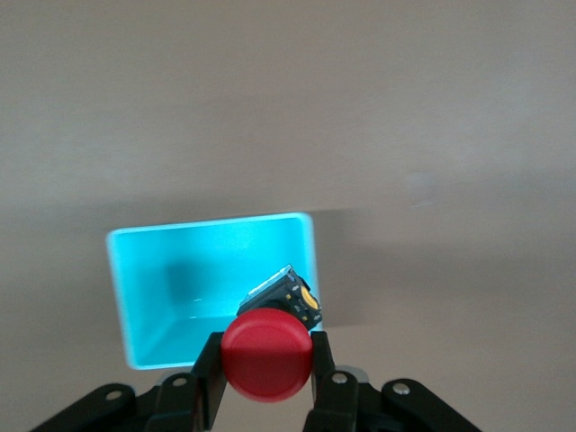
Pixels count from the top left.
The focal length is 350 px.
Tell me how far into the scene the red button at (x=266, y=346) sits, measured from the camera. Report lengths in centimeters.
13.7 cm
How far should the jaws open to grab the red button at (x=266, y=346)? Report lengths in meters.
0.036 m
